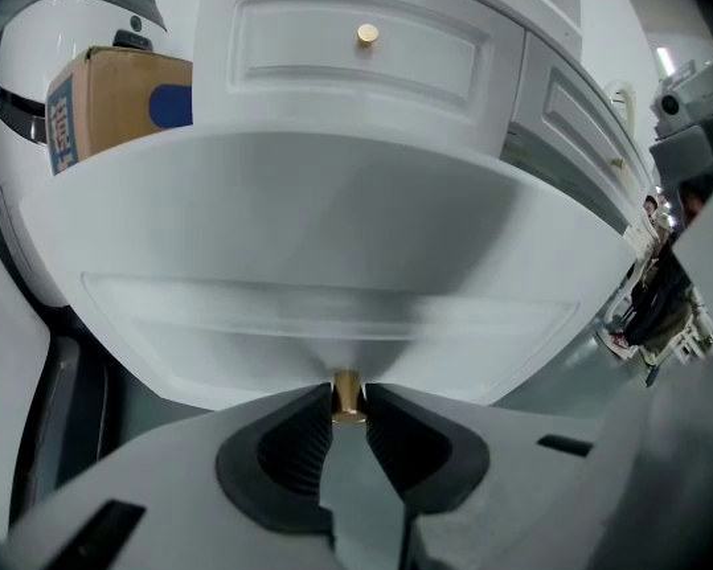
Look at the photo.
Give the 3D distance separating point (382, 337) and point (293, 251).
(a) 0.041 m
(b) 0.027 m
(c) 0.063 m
c
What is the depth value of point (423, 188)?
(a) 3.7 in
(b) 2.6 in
b
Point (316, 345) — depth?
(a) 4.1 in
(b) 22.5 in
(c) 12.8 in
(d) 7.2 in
a
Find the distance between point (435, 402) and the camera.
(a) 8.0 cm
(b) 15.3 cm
a
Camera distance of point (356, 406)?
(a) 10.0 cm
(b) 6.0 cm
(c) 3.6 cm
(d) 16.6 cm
a
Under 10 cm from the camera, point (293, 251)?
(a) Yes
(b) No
a
